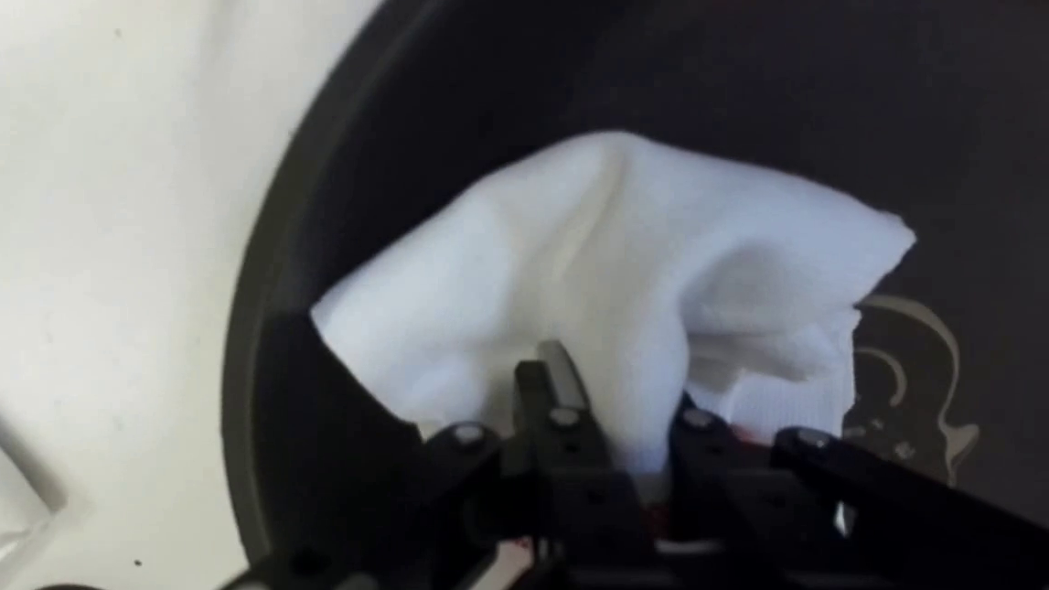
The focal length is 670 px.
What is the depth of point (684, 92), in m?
0.159
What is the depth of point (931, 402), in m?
0.192
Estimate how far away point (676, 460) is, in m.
0.122
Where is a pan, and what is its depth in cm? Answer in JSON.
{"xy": [702, 67], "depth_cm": 15.6}
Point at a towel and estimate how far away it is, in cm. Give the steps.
Pixel: (592, 231)
Edges: (394, 244), (852, 372)
Apparent span = √((852 - 394)² + (372 - 244)²) = 476 px
Real span ≈ 11.1 cm
Distance from the camera = focal length · real span / apparent span = 670 · 11.1 / 476 = 15.6 cm
